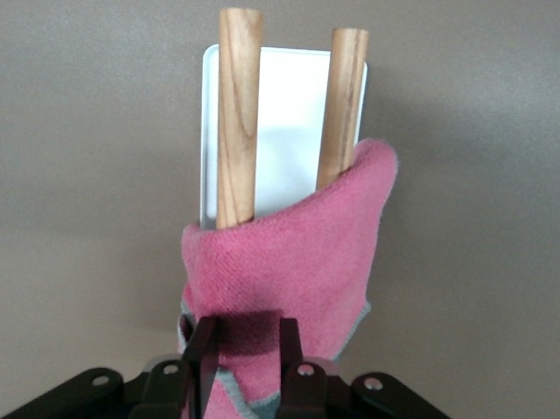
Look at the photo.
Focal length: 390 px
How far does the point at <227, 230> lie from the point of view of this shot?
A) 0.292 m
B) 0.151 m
B) 0.151 m

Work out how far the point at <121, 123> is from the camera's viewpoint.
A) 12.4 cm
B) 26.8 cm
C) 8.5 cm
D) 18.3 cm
B) 26.8 cm

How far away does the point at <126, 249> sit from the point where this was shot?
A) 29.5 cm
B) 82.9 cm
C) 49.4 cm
A) 29.5 cm

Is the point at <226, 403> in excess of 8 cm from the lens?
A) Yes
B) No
A) Yes

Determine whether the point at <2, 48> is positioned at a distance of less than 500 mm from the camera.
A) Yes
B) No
A) Yes

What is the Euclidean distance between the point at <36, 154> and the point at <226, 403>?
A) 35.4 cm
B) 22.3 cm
B) 22.3 cm

